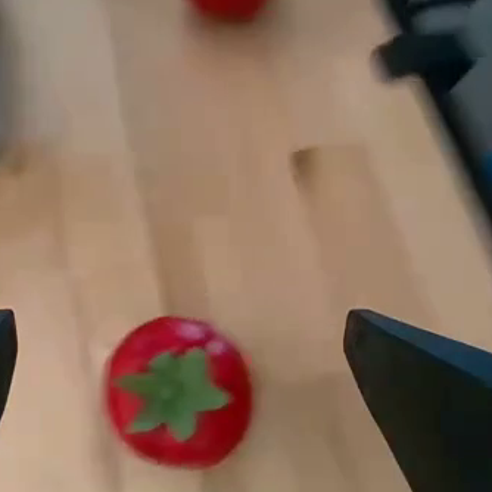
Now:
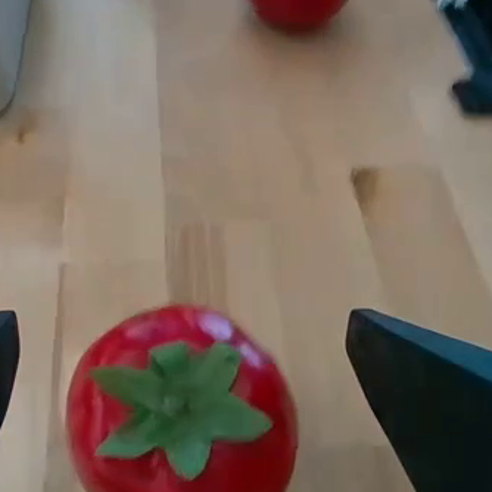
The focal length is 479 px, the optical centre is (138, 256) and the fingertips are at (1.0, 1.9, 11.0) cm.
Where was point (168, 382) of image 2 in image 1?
[165, 378]
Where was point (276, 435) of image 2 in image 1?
[237, 403]
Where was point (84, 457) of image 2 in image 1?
[118, 430]
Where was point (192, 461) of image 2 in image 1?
[185, 429]
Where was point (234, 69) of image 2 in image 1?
[183, 71]
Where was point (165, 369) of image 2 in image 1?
[161, 371]
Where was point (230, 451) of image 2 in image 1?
[208, 416]
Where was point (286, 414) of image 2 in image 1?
[246, 387]
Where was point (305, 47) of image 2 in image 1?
[241, 34]
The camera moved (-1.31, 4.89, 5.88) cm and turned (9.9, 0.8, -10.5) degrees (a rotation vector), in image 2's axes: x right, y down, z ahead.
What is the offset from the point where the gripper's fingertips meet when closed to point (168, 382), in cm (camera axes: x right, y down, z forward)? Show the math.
Same point in image 1: (165, 378)
Lens distortion: small
Corrected for the turn = (165, 378) rotated by (-9.9, -0.8, 10.5) degrees = (128, 473)
Shift in y = 473 − 382 = 91 px
Pixels from centre = 473 − 256 = 217 px
Depth = (focal length × move down − pixels from centre × move ahead) / shift = (479 × 4.89 − 217 × 5.88) / 91 = (2342.31 − 1275.96) / 91 = 1066.35 / 91 = 11.7 cm
Right of the camera = (x − centre x) × depth / focal length = (168 − 138) × 11.7 / 479 = 0.7 cm
Down from the camera = (y − centre y) × depth / focal length = (382 − 256) × 11.7 / 479 = 3.1 cm
Offset = (right, down, depth) − fingertips = (0.7, 3.1, 11.7) − (1.0, 1.9, 11.0) = (-0.3, 1.2, 0.7) cm
Would the fingertips close on that exact spot? maybe
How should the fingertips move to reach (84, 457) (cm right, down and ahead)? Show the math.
Same point in image 1: (118, 430)
Lens distortion: small
Corrected for the turn = (118, 430) rotated by (-9.9, -0.8, 10.5) degrees = (67, 523)
Shift in y = 523 − 457 = 66 px
Pixels from centre = 523 − 256 = 267 px
Depth = (focal length × move down − pixels from centre × move ahead) / shift = (479 × 4.89 − 267 × 5.88) / 66 = (2342.31 − 1569.96) / 66 = 772.35 / 66 = 11.7 cm
Right of the camera = (x − centre x) × depth / focal length = (84 − 138) × 11.7 / 479 = -1.3 cm
Down from the camera = (y − centre y) × depth / focal length = (457 − 256) × 11.7 / 479 = 4.9 cm
Offset = (right, down, depth) − fingertips = (-1.3, 4.9, 11.7) − (1.0, 1.9, 11.0) = (-2.3, 3.0, 0.7) cm
Would the fingertips close on that exact spot? no
